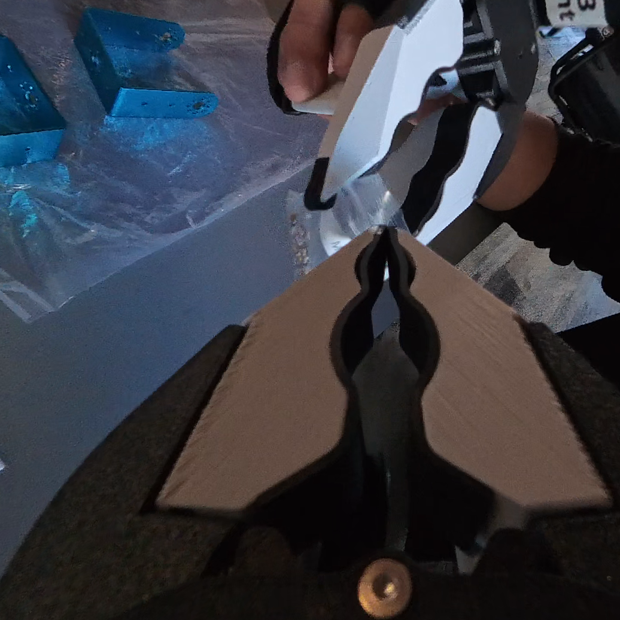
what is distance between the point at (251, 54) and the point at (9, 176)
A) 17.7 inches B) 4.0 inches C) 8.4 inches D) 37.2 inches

C

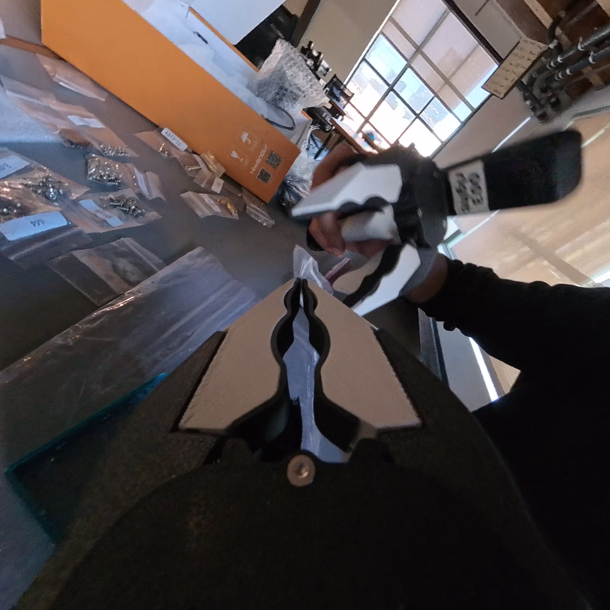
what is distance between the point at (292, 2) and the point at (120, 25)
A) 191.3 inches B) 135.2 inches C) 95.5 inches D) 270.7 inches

D

